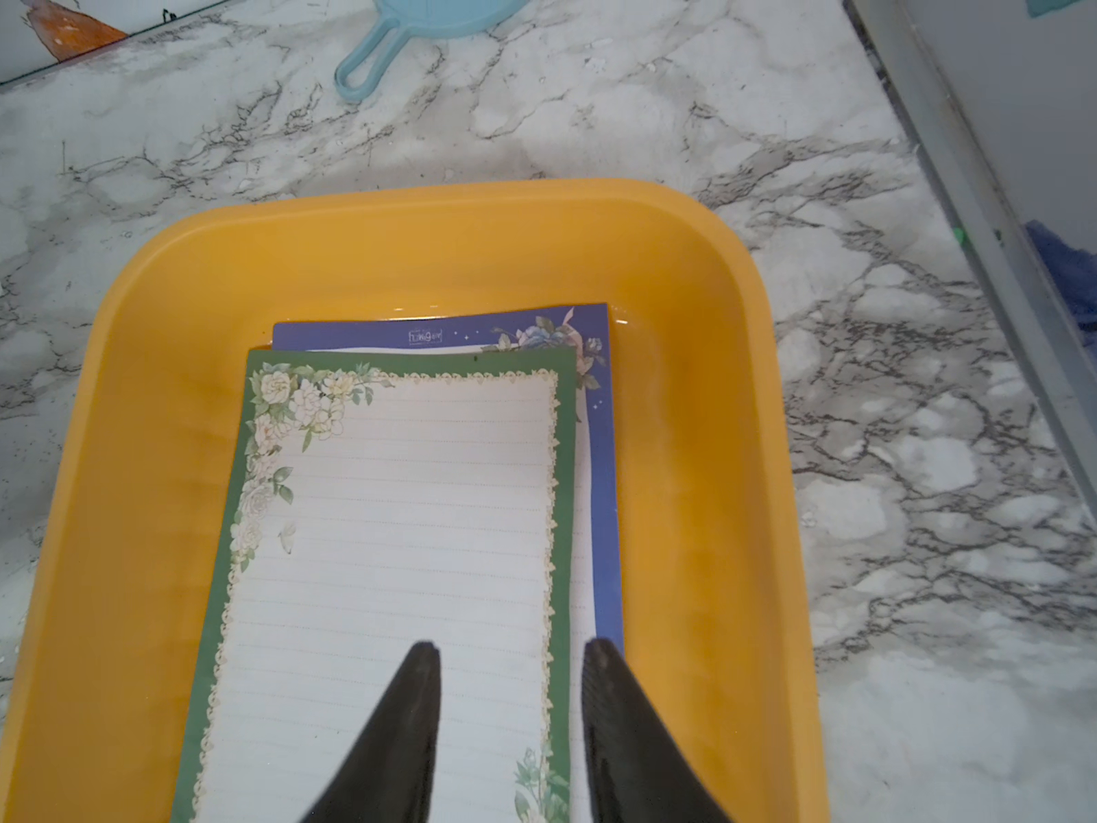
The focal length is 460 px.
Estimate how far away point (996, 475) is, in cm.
18.8
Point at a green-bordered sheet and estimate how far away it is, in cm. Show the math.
Location: (401, 543)
Edges: (211, 581), (569, 588)
Size in pixels = sqrt((569 - 211)^2 + (588 - 581)^2) = 358 px
Actual size ≈ 16.6 cm
Depth = focal length * actual size / size in pixels = 460 * 16.6 / 358 = 21.3 cm
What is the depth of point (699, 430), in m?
0.187
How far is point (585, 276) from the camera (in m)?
0.199
